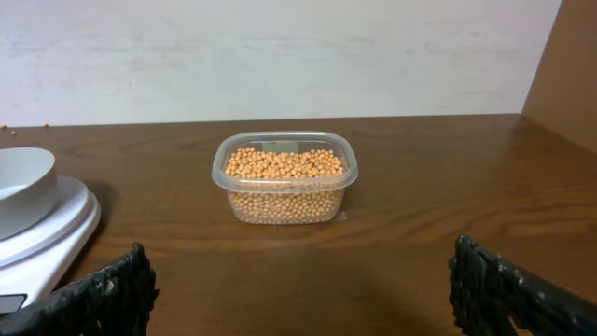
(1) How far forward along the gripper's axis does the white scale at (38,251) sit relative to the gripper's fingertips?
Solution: 0.151 meters
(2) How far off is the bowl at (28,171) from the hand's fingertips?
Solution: 0.379 meters
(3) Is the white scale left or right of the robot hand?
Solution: left
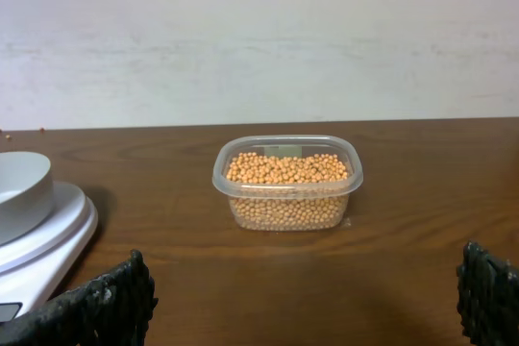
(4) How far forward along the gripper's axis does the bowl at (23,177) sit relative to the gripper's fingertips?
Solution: 0.225 meters
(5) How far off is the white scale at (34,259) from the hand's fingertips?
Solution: 0.312 meters
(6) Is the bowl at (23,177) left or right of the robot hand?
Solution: left
